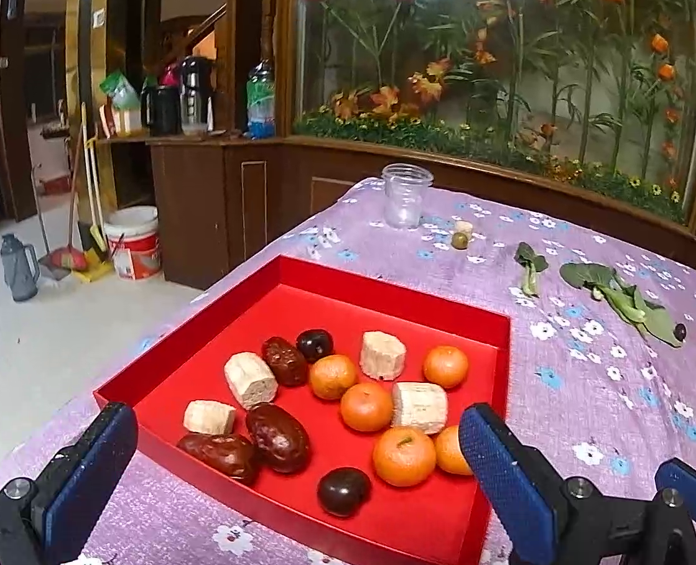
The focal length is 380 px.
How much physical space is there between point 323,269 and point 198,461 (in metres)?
0.235

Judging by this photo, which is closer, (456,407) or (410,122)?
(456,407)

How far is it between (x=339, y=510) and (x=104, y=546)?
12.6 centimetres

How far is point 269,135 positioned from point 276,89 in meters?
0.199

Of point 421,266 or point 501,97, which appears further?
point 501,97

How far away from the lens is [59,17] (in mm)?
2799

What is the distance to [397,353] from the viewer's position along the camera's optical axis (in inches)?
11.01

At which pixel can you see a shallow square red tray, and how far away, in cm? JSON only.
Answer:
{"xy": [431, 304], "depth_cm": 34.0}

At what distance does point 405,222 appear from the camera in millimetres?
579

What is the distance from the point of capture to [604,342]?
0.350m

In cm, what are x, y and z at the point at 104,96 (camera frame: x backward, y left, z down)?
(-148.4, 120.0, -97.3)

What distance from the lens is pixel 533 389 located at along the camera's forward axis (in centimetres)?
28.6

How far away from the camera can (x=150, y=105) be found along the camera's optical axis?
1376mm

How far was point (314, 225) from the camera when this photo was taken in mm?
519

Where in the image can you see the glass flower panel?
(500, 36)

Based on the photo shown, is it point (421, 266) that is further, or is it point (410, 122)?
point (410, 122)

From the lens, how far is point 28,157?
244.8 centimetres

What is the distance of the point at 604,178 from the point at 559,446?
4.663 feet

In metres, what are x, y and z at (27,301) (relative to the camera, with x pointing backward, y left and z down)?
(-1.479, 1.663, 0.090)
